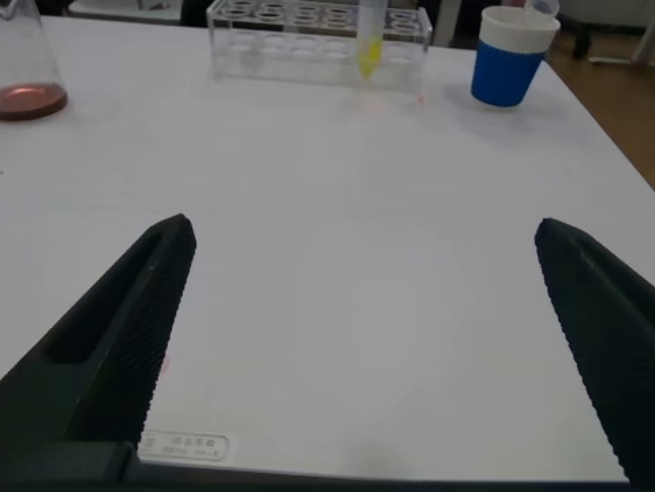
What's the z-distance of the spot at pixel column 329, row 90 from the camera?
~0.504 meters.
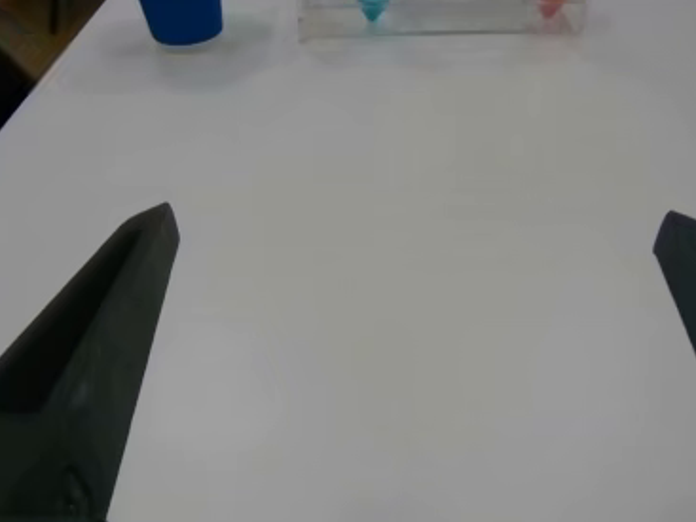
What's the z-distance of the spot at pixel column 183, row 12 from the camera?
~0.473 meters.
